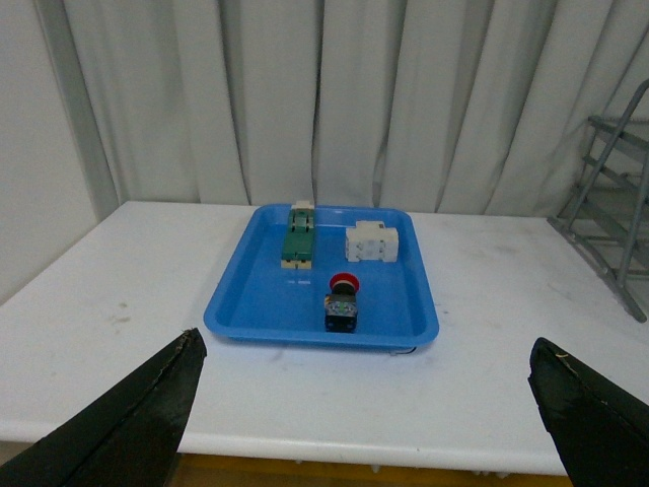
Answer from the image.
Tell me the distance from the viewpoint to the spot at (546, 61). I need it in millimetres.
586
What's the camera depth reading for the button at (342, 302) (millimetres)?
478
Is the separation between the spot at (94, 300) and the camera under 230 mm?
No.
What depth would a depth sensor at the camera report for the spot at (296, 195) (millimetres)?
722
Depth estimate for the spot at (557, 336), please. I need it in millimetres.
484
Would you say the spot at (447, 420) sits under 800 mm away from the camera?
Yes.
Need depth of the spot at (385, 89) from the camera. I need it in millimetres.
614
